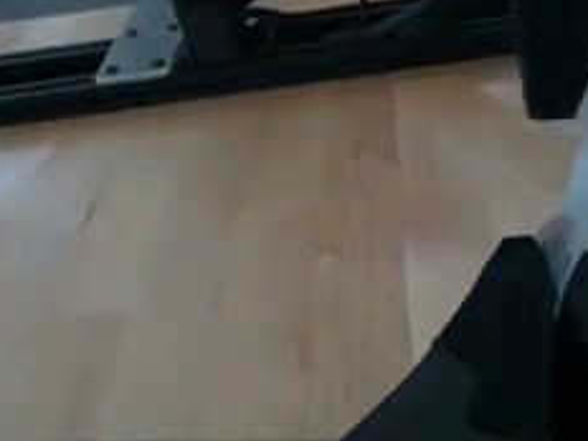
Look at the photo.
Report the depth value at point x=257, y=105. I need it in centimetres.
54.0 centimetres
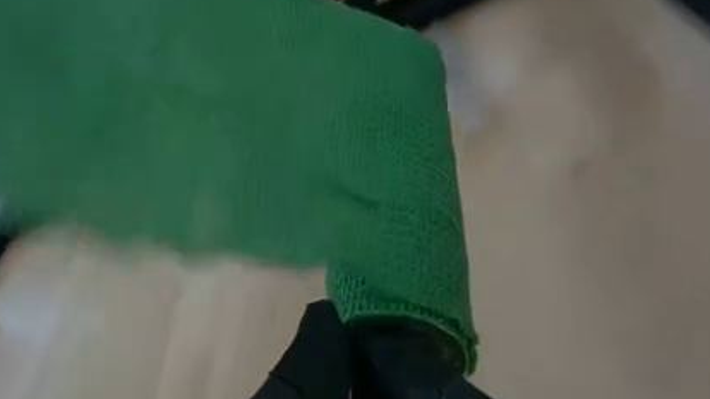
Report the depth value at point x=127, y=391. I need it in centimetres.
35.8 centimetres
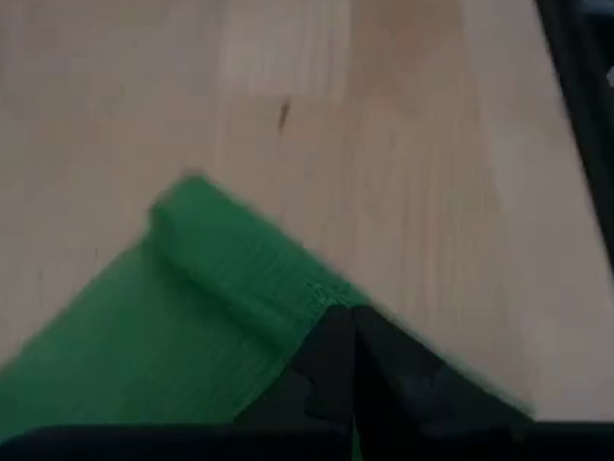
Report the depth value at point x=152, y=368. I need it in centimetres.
10.1 centimetres
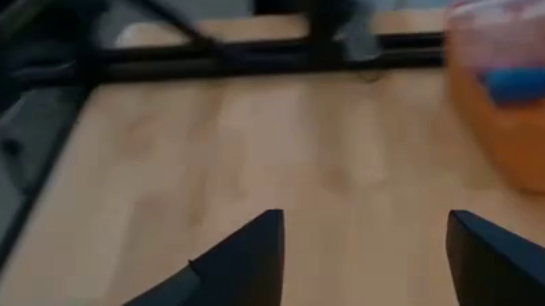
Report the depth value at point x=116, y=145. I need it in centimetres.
62.7 centimetres
